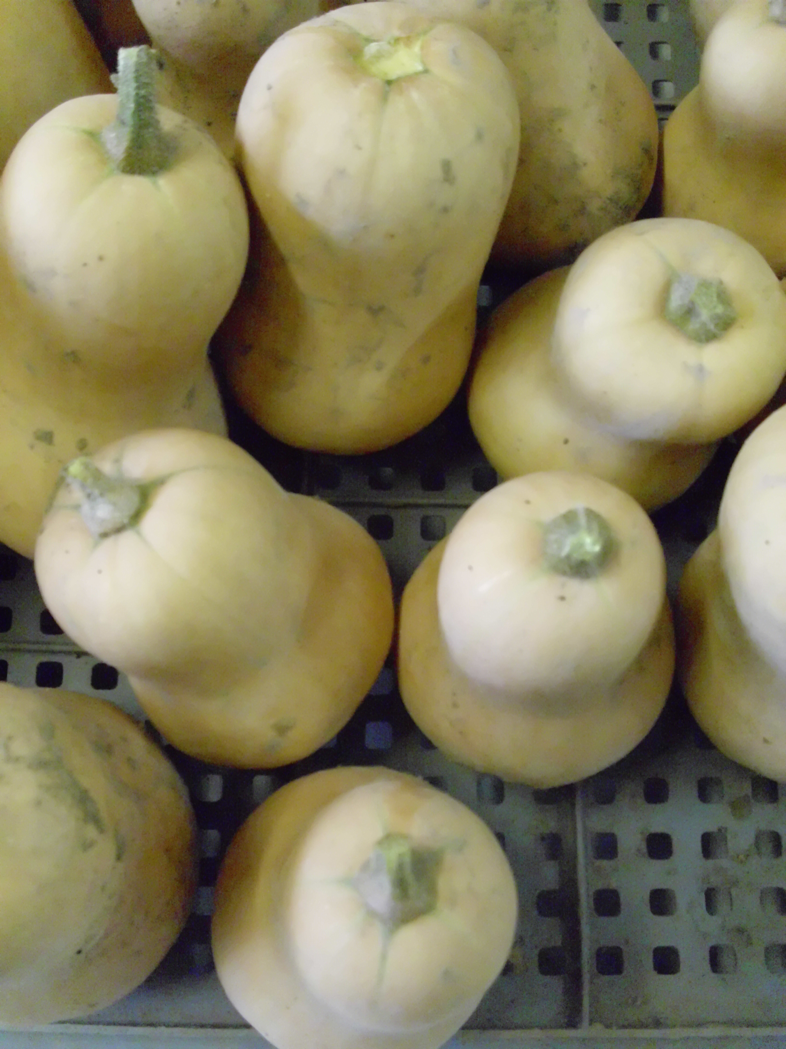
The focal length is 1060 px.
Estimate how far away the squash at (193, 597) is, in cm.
37.2
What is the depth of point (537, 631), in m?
0.321
